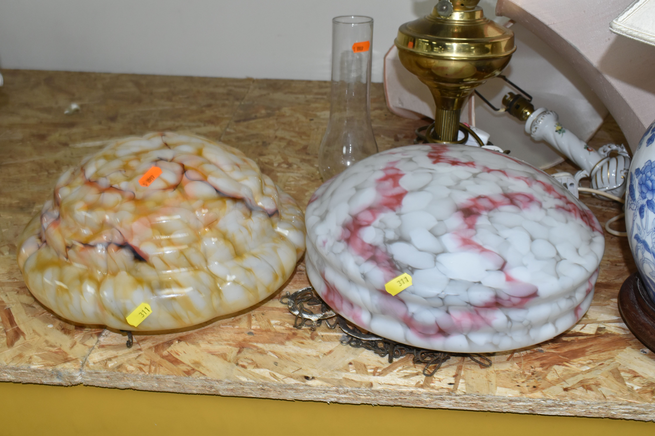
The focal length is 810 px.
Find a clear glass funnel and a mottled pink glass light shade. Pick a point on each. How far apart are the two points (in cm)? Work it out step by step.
Clear glass funnel: at (348, 97), depth ≈ 124.4 cm
Mottled pink glass light shade: at (452, 249), depth ≈ 91.2 cm
Gap in the image plane ≈ 24.5 cm
Depth gap = 124.4 − 91.2 = 33.2 cm
Total distance = √(gap in the image plane² + depth gap²) = √(24.5² + 33.2²) = 41.3 cm
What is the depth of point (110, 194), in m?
0.986
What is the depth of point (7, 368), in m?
0.986
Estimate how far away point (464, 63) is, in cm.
114.9
